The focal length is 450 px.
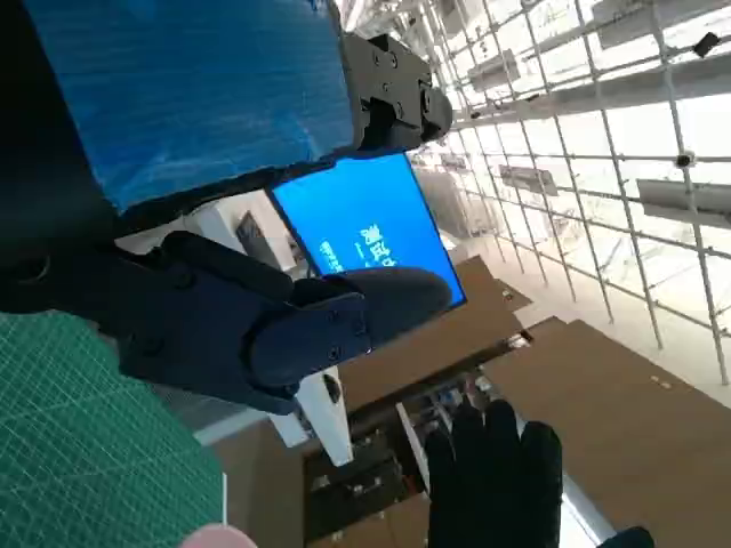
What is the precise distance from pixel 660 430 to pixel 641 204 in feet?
5.445

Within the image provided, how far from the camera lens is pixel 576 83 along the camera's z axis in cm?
325.2

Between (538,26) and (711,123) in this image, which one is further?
(538,26)

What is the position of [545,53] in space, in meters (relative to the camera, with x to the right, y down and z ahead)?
(1.405, -1.733, 3.438)

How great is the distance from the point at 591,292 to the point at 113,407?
14.395 ft

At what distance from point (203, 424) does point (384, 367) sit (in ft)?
8.627

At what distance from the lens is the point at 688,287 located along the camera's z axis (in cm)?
313.5

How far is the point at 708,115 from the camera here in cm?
245.6

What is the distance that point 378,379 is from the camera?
361.3cm

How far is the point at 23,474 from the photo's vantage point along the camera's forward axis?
0.286 meters

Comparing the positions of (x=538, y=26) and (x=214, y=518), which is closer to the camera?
(x=214, y=518)

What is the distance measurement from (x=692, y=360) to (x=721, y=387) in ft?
0.922

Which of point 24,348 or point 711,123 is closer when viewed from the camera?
point 24,348

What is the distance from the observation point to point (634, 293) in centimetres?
357.6

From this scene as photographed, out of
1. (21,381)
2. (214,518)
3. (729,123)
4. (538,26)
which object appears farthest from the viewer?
(538,26)

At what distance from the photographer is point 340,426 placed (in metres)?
1.099

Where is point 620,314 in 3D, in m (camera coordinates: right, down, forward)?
(2.124, 0.313, 3.680)

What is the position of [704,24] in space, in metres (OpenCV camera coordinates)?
(1.738, -1.290, 2.273)

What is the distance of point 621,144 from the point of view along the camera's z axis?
314.8 centimetres

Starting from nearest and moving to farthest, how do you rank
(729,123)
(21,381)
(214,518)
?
(21,381) < (214,518) < (729,123)

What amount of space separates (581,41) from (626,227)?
1402 millimetres

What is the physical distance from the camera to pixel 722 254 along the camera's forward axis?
2.751 meters

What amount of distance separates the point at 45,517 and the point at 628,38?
336.8cm
